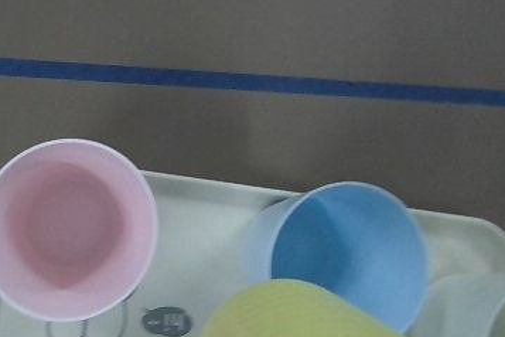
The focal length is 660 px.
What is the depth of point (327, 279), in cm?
37.0
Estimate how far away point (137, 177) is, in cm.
28.5
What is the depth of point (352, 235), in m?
0.353
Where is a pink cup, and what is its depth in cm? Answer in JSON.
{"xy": [67, 214], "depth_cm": 35.8}
